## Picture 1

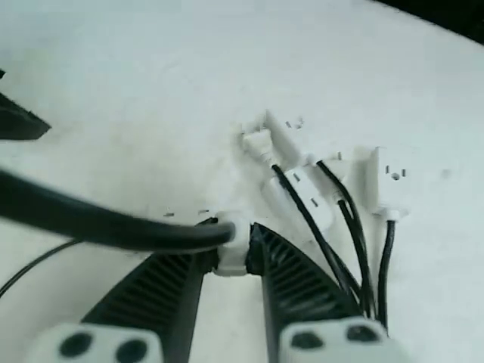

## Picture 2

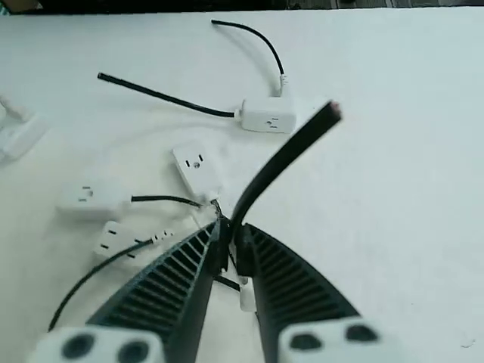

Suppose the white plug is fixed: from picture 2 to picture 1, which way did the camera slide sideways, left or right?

left

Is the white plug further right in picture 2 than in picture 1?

no

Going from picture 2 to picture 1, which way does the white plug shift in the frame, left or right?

right

